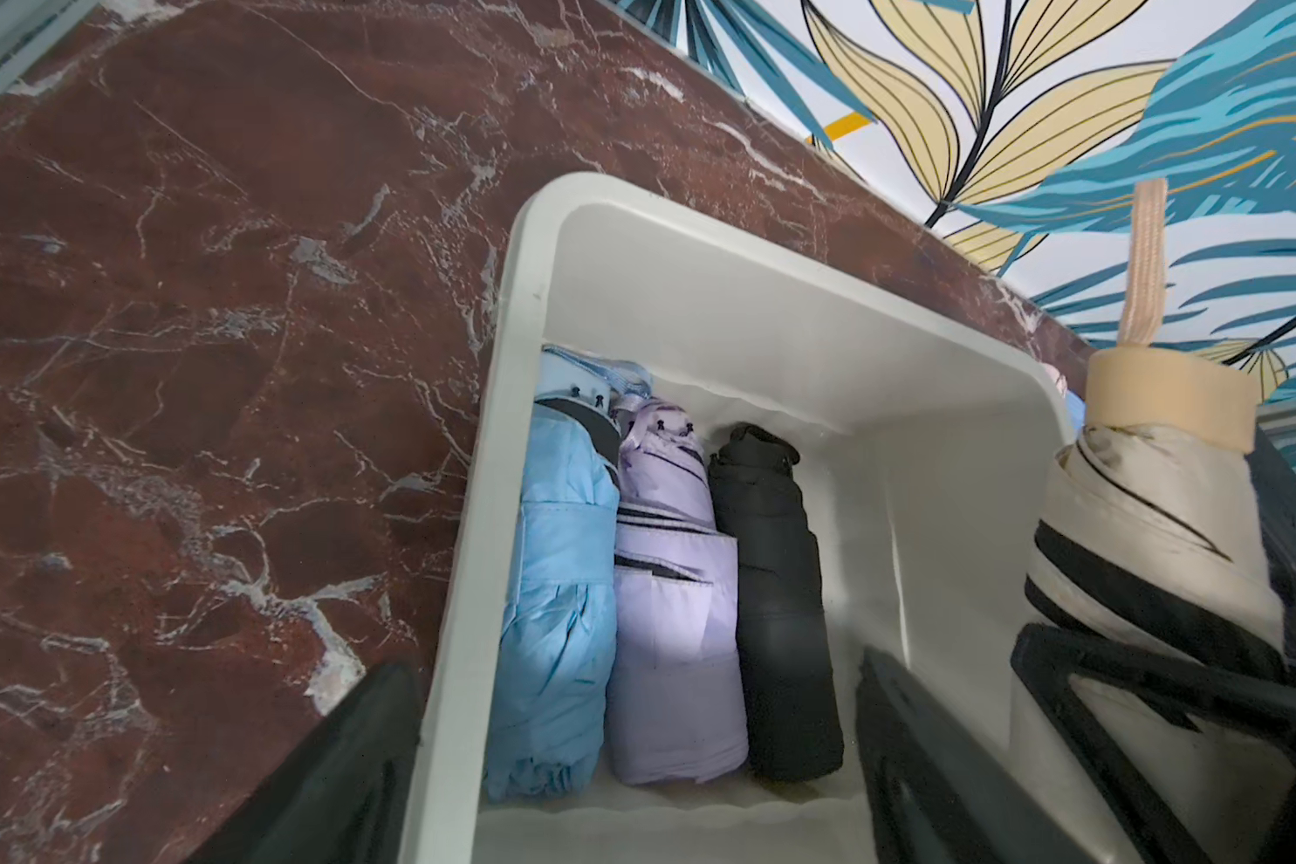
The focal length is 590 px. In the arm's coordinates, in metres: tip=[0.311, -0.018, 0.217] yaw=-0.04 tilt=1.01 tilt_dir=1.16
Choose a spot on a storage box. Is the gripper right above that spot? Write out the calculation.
Storage box: pixel (922, 416)
Spot straight below the gripper: (510, 668)
Gap right in the picture: about 0.258 m
Gap up in the picture: about 0.116 m
Picture right, in the arm's axes = (cos(yaw), sin(yaw)) = (cos(-0.04), sin(-0.04)) = (0.999, -0.040)
Picture up, in the arm's axes = (-sin(yaw), cos(yaw)) = (0.040, 0.999)
Move = gap right * picture right + gap up * picture up = 0.258 * (0.999, -0.040) + 0.116 * (0.040, 0.999) = (0.262, 0.106) m
Goal = tip + move = (0.311, -0.018) + (0.262, 0.106) = (0.573, 0.088) m
Distance to move = sqrt(0.262^2 + 0.106^2) = 0.283 m
Lined up (within 0.02 m)? 0.283 >= 0.02, so no
